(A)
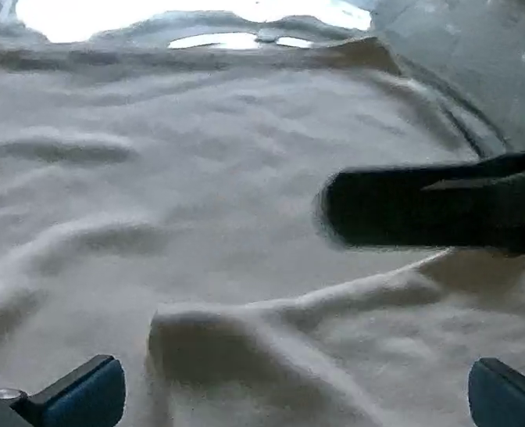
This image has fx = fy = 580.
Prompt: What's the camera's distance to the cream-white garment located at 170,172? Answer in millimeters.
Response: I'd say 267 mm.

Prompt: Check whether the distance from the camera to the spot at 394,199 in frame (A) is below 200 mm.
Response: yes

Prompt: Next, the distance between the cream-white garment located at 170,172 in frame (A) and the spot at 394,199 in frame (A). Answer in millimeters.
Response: It's about 190 mm.

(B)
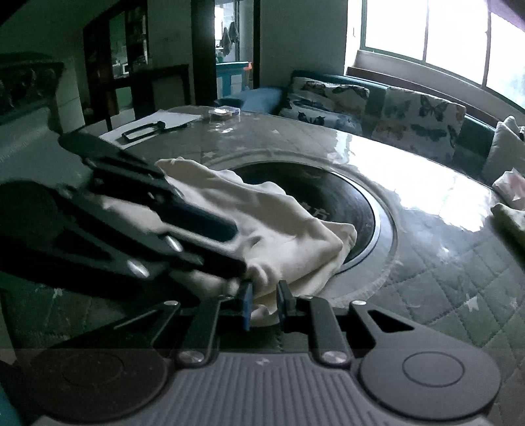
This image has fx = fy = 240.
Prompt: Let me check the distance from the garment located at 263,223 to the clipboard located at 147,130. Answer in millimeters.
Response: They're about 483 mm apart.

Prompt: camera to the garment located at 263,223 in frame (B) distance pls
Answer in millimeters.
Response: Around 251 mm.

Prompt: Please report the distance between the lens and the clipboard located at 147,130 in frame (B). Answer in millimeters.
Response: Roughly 542 mm from the viewpoint.

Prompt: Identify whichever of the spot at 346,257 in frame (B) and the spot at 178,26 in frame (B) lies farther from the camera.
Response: The spot at 178,26 in frame (B) is farther.

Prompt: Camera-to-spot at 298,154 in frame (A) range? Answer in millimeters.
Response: Around 295 mm.

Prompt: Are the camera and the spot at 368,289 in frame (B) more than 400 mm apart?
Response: no

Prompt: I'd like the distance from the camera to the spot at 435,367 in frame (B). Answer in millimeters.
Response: It's 43 mm away.

